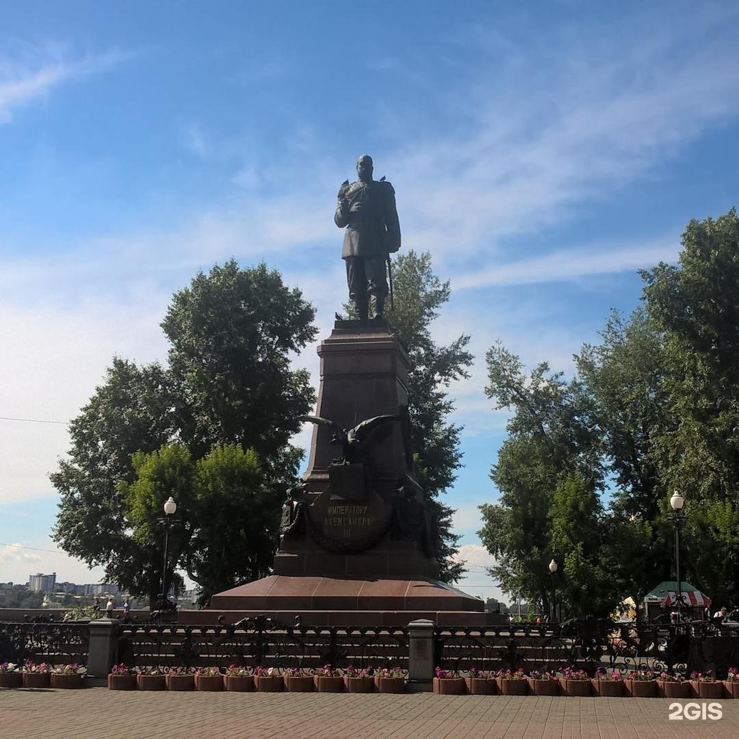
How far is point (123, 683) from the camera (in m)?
13.617
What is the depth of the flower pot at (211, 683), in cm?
1332.8
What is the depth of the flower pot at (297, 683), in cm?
1314.1
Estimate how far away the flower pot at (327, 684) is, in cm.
1308.6
